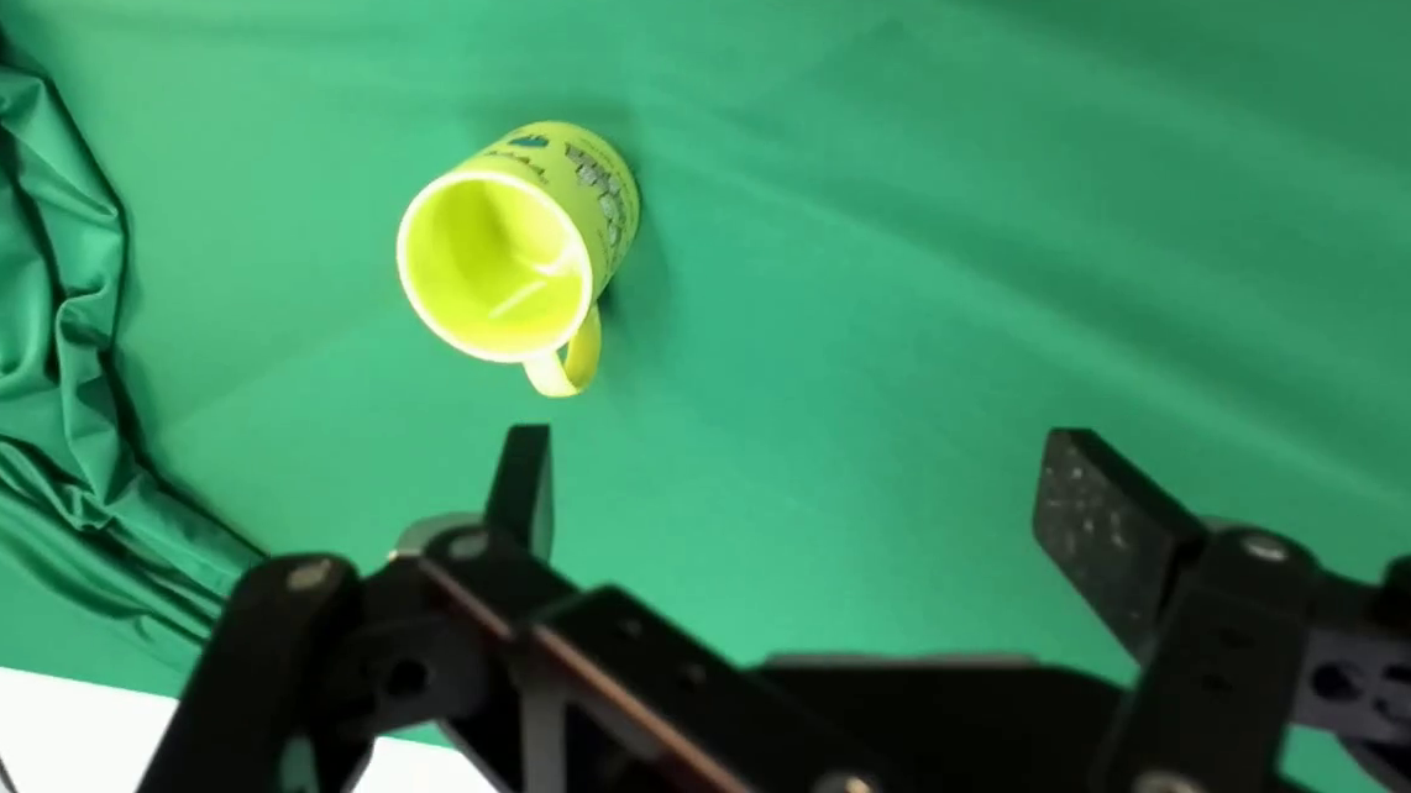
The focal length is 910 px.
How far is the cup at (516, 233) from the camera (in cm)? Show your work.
Physical size ~ 11.5 cm
Edge pixels: (480, 358), (549, 122)
Size in pixels = sqrt((549 - 480)**2 + (358 - 122)**2) = 246 px
Depth = focal length * physical size / size in pixels = 910 * 11.5 / 246 = 42.5 cm
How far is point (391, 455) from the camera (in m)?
0.557
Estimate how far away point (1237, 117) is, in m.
0.374
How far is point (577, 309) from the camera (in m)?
0.386
